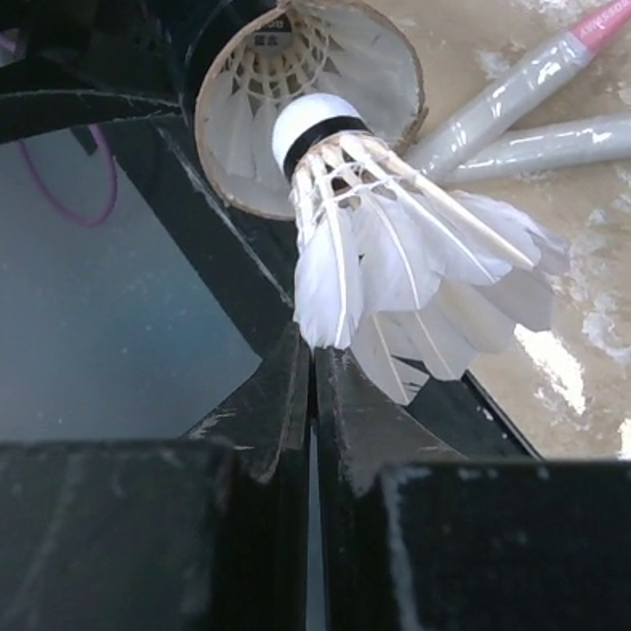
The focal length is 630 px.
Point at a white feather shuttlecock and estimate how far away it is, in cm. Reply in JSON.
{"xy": [319, 42], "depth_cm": 19.1}
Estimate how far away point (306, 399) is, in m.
0.097
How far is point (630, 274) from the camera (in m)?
0.367
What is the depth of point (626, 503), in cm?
3.1
